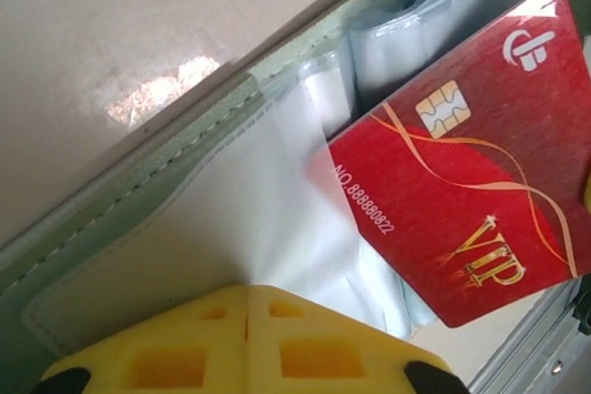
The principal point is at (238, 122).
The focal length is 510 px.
From the spot where the gripper fingertips meet, where is the white logo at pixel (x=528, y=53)? I want three numbers in cm, along the camera axes x right, y down, z forward.
(5.0, -4.7, -0.5)
What is the position of the red credit card relative to the gripper's fingertip point, as x, y, z in cm with camera axes x right, y down, z forward?
(4.4, -2.5, 1.0)
